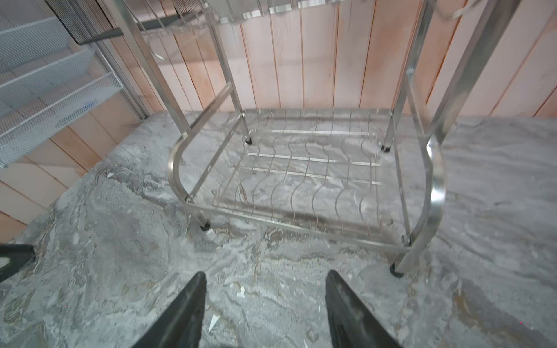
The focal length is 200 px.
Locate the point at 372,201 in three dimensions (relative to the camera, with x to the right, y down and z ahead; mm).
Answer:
(187, 49, 343)

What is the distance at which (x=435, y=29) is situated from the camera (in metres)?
0.359

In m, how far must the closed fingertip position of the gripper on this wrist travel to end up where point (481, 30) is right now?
0.211

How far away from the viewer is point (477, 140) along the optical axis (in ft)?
1.269

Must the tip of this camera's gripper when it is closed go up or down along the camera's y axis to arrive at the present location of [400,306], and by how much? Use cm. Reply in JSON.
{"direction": "down", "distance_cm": 10.7}

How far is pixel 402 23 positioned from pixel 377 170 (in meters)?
0.266

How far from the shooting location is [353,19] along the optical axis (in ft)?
1.287

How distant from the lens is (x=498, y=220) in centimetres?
28.6

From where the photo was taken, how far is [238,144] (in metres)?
0.533

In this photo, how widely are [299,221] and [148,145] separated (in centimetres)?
55.0

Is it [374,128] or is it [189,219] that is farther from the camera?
[374,128]

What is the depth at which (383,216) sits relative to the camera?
1.054 feet

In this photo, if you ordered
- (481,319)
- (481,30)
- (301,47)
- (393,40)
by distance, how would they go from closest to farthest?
(481,30) → (481,319) → (393,40) → (301,47)

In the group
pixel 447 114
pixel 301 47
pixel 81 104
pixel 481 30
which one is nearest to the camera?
pixel 481 30

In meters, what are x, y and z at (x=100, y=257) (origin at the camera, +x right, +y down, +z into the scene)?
(-0.329, 0.158, 0.384)

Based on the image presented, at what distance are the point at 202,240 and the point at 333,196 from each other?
0.837 feet

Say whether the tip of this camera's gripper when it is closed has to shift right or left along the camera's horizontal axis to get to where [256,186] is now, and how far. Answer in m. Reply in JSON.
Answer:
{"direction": "left", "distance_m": 0.025}

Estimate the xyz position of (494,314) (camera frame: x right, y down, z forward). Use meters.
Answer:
(0.261, 0.153, 0.224)

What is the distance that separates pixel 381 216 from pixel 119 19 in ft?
1.414

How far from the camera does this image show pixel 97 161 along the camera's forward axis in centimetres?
64.3

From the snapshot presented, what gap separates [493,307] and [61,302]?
2.090 feet

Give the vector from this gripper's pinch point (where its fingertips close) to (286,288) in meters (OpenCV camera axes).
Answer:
(0.027, 0.108, 0.188)

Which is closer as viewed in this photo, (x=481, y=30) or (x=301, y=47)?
(x=481, y=30)

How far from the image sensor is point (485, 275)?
248mm

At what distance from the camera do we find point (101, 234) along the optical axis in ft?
1.386

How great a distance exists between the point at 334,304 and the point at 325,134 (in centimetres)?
44.1

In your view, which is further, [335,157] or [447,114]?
[335,157]
